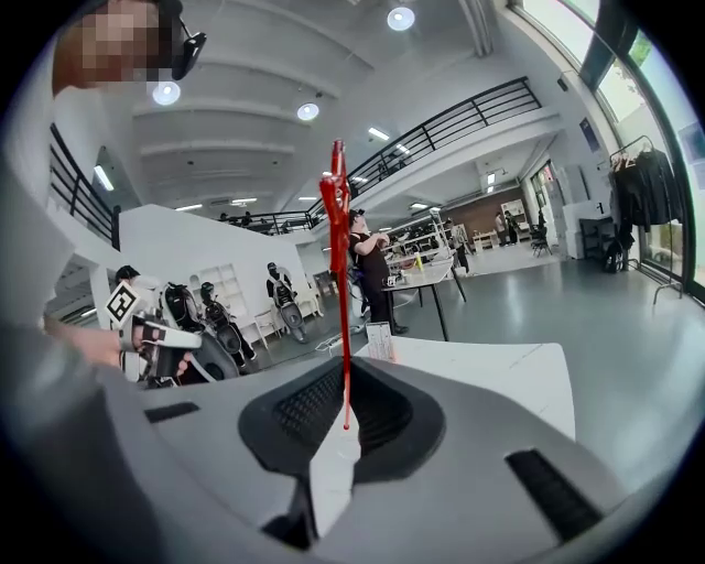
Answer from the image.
Question: what's the gap in depth from point (473, 381) to point (502, 301)
No need to be exact. Don't use digits.
Answer: one hundred forty-seven centimetres

Question: Please tell me the depth of point (355, 336) as seen from the camera. No need to be exact. Don't use digits.
Answer: two hundred forty-seven centimetres

Question: Looking at this photo, what's the depth of point (501, 310)? No need to be exact. Don't use digits.
Answer: one hundred sixty-three centimetres

Question: how far is point (502, 301) from point (246, 184) in real life
No need to be exact. Don't use digits.
Answer: nine hundred twenty-nine centimetres

Question: What depth would a depth sensor at the camera report for point (231, 295)? No need to be exact. Don't use digits.
Answer: three hundred six centimetres

Question: Answer this for the image: point (296, 147) closer to the camera than point (246, 184)? Write 1 for yes and 0 for no.
Answer: 1

